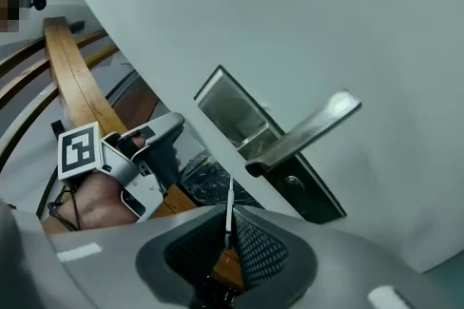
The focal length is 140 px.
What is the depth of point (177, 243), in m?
0.057
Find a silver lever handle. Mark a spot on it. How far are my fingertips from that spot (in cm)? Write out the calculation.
Where the fingertips would meet: at (228, 204), depth ≈ 10.7 cm
Silver lever handle: at (308, 132), depth ≈ 11.9 cm
Forward = object depth − fingertip depth = 11.9 − 10.7 = 1.2 cm
Right of the fingertips ≈ 7.0 cm
Down from the fingertips ≈ -5.7 cm
Straight-line distance = √(forward² + right² + down²) = √(1.2² + 7.0² + (-5.7)²) = 9.1 cm
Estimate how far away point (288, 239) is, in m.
0.060
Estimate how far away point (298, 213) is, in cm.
24.1
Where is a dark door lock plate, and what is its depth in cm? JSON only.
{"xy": [305, 185], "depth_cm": 20.6}
